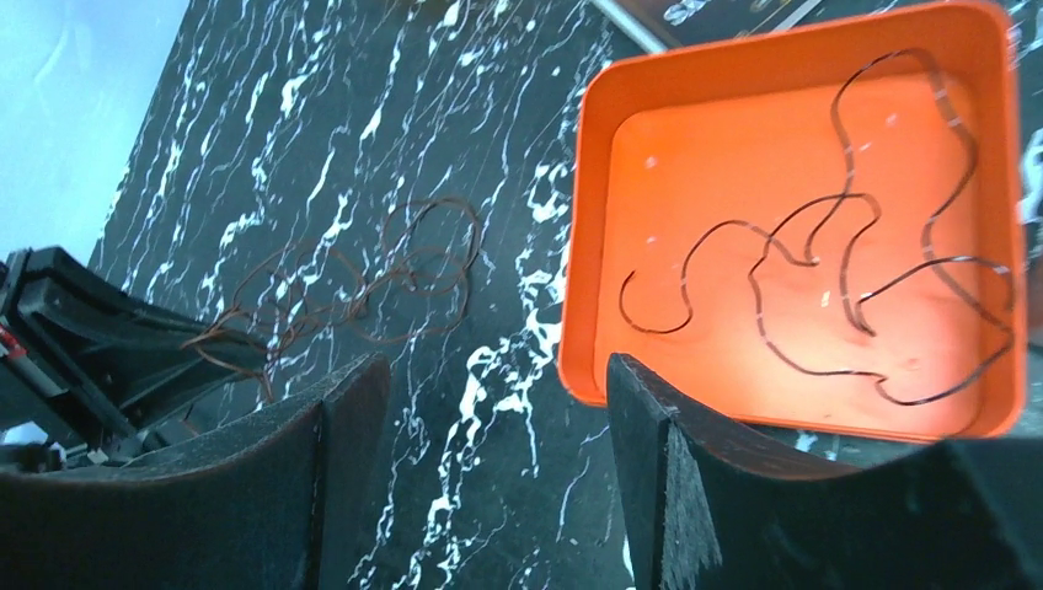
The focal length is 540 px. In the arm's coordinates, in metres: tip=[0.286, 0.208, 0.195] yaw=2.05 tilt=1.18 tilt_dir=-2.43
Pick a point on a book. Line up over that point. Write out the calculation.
Book: pixel (683, 27)
Spot straight below the gripper: (657, 397)
Offset right in the image ≈ 0.038 m
Offset up in the image ≈ 0.216 m
Image right, in the arm's axes = (cos(yaw), sin(yaw)) = (cos(2.05), sin(2.05)) = (-0.461, 0.887)
Image up, in the arm's axes = (-sin(yaw), cos(yaw)) = (-0.887, -0.461)
Move = offset right × image right + offset up × image up = 0.038 × (-0.461, 0.887) + 0.216 × (-0.887, -0.461) = (-0.209, -0.066) m
Goal = tip + move = (0.286, 0.208) + (-0.209, -0.066) = (0.077, 0.142) m
Distance to move = √((-0.209)² + (-0.066)²) = 0.219 m
Lined up already (within 0.02 m)? 0.219 ≥ 0.02, so no
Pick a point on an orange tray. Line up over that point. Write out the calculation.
Orange tray: pixel (711, 146)
Spot straight below the gripper: (657, 397)
Offset right in the image ≈ 0.045 m
Offset up in the image ≈ 0.142 m
Image right, in the arm's axes = (cos(yaw), sin(yaw)) = (cos(2.05), sin(2.05)) = (-0.461, 0.887)
Image up, in the arm's axes = (-sin(yaw), cos(yaw)) = (-0.887, -0.461)
Move = offset right × image right + offset up × image up = 0.045 × (-0.461, 0.887) + 0.142 × (-0.887, -0.461) = (-0.147, -0.026) m
Goal = tip + move = (0.286, 0.208) + (-0.147, -0.026) = (0.139, 0.182) m
Distance to move = √((-0.147)² + (-0.026)²) = 0.149 m
Lined up already (within 0.02 m)? 0.149 ≥ 0.02, so no
